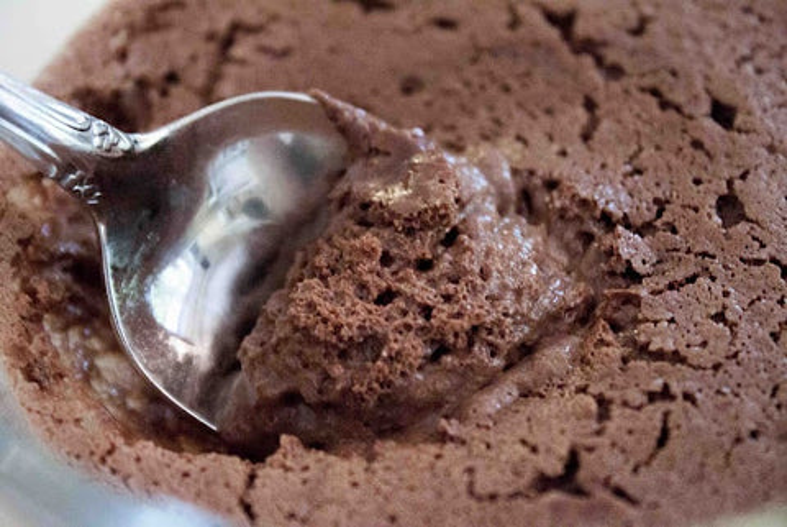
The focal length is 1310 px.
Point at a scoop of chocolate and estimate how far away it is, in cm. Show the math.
Position in the image: (402, 293)
Edge pixels: (261, 434), (510, 181)
Span in the image = sqrt((510 - 261)^2 + (434 - 181)^2) = 355 px
Actual span: about 4.6 cm
Distance from the camera = focal length * actual span / span in the image = 1310 * 4.6 / 355 = 17.0 cm
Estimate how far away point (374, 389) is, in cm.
16.5
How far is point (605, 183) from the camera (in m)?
0.18
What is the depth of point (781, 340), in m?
0.16
